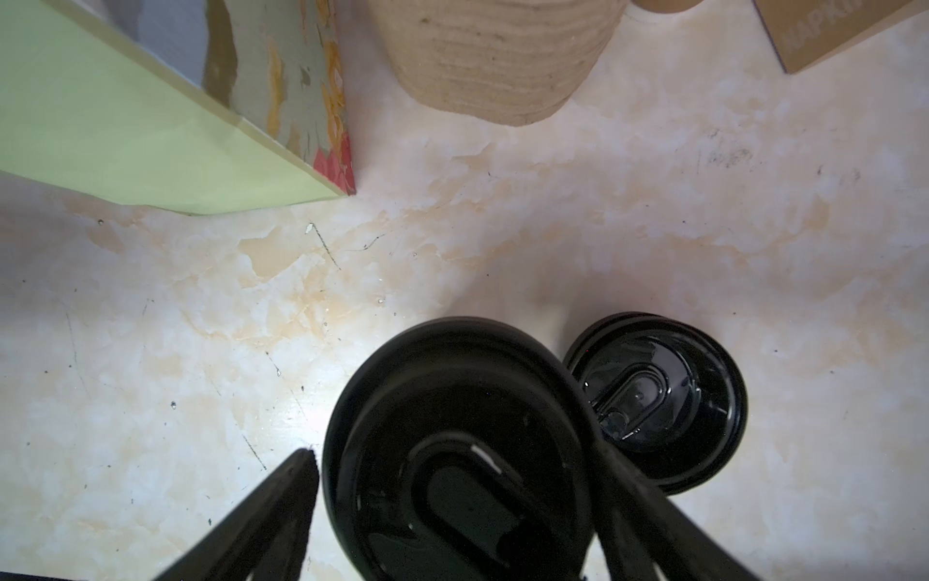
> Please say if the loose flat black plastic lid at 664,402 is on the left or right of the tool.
right
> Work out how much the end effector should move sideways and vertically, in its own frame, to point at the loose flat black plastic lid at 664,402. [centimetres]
right by 13 cm; down by 6 cm
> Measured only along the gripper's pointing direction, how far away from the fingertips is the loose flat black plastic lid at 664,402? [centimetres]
8 cm
